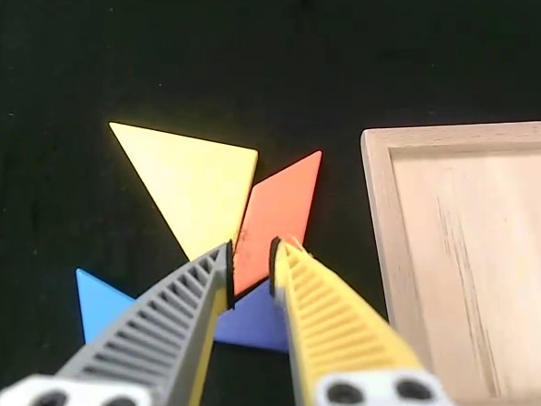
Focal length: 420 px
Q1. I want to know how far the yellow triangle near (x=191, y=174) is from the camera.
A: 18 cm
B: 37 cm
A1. A

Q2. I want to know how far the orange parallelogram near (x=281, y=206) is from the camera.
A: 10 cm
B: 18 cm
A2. B

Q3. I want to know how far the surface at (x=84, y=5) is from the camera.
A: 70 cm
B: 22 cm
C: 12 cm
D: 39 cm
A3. B

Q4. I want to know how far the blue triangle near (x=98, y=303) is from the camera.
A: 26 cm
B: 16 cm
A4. B

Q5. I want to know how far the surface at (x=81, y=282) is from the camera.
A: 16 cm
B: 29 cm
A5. A

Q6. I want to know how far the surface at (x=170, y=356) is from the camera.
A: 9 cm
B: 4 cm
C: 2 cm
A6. A

